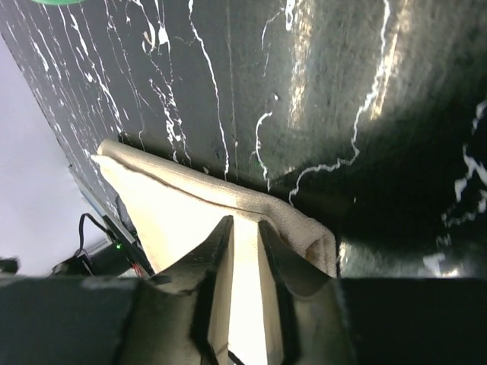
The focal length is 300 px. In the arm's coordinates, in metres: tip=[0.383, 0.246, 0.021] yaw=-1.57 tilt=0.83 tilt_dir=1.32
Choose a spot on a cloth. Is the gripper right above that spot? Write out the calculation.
Cloth: pixel (175, 203)
Where the gripper would land: (247, 221)
Error right in the image ≈ -0.070 m
Error up in the image ≈ -0.032 m (measured in the arm's xy plane; from this camera angle, the point appears above the landing spot)
Image right, in the arm's axes = (cos(yaw), sin(yaw)) = (cos(-1.57), sin(-1.57)) = (0.001, -1.000)
Image up, in the arm's axes = (-sin(yaw), cos(yaw)) = (1.000, 0.001)
Move = error right · image right + error up · image up = -0.070 · (0.001, -1.000) + (-0.032) · (1.000, 0.001) = (-0.032, 0.070) m
Goal = tip + move = (0.383, 0.246) + (-0.032, 0.070) = (0.351, 0.316) m
Length of the move = √((-0.032)² + 0.070²) = 0.077 m
Lined up (within 0.02 m)? 0.077 ≥ 0.02, so no
